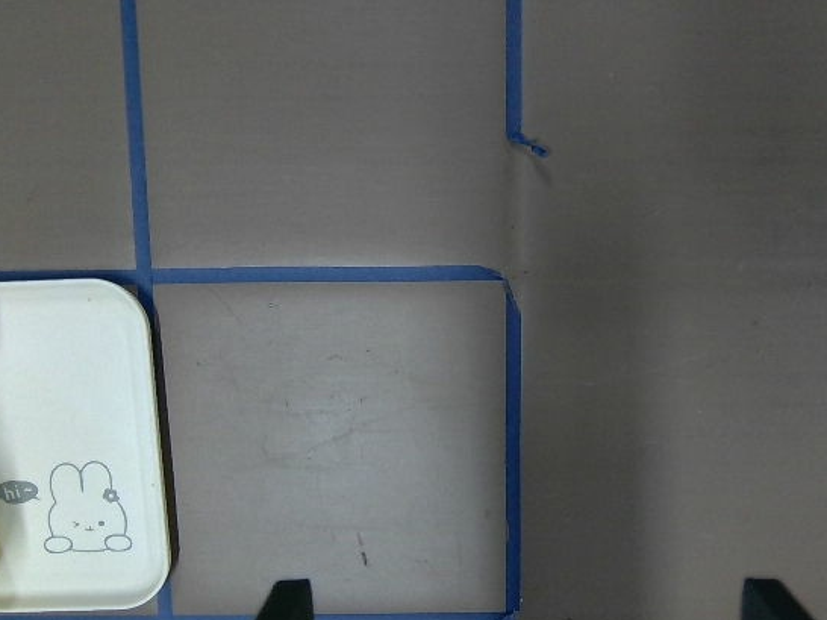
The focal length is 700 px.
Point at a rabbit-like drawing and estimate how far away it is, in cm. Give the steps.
Position in the image: (87, 516)
Endpoints: (85, 464), (88, 551)
Apparent span = √((88 − 85)² + (551 − 464)²) = 87 px
Physical span ≈ 6.1 cm
Depth = focal length × physical span ÷ apparent span = 700 × 6.1 ÷ 87 = 49.1 cm
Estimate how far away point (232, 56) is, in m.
0.44
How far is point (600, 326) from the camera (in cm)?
46.4
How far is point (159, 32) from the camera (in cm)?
43.8
